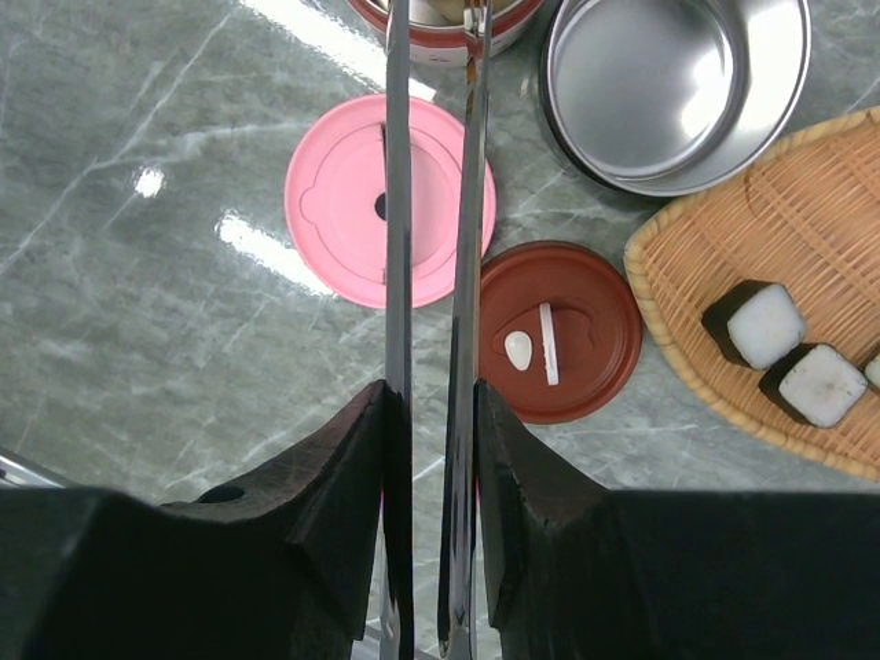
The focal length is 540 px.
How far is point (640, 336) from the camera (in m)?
0.326
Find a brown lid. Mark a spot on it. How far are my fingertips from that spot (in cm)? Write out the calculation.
Where the fingertips would meet: at (430, 394), depth: about 14.9 cm
Brown lid: at (597, 322), depth: about 32.8 cm
Ahead = object depth - fingertip depth = 32.8 - 14.9 = 17.9 cm
Right of the fingertips: about 9.4 cm
Down from the fingertips: about -2.1 cm
Total distance = sqrt(ahead^2 + right^2 + down^2) = sqrt(17.9^2 + 9.4^2 + (-2.1)^2) = 20.3 cm
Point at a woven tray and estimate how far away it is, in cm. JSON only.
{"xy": [795, 220], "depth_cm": 31.2}
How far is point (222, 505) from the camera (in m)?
0.068
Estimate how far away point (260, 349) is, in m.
0.356
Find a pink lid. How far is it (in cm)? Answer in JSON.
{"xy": [334, 186], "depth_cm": 31.0}
